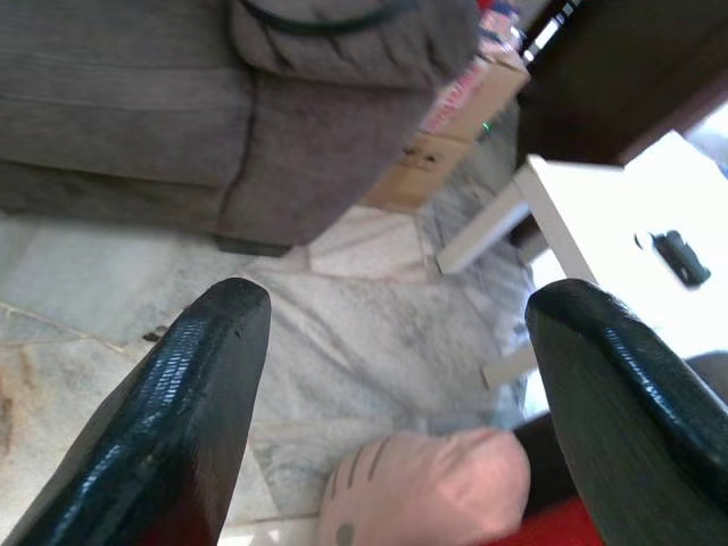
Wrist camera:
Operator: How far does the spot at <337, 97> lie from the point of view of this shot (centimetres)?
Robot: 56.6 cm
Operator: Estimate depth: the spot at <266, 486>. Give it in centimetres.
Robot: 72.4 cm
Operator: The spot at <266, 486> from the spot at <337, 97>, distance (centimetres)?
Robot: 59.0 cm
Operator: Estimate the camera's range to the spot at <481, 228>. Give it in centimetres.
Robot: 96.9 cm
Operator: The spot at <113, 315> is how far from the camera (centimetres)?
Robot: 75.4 cm
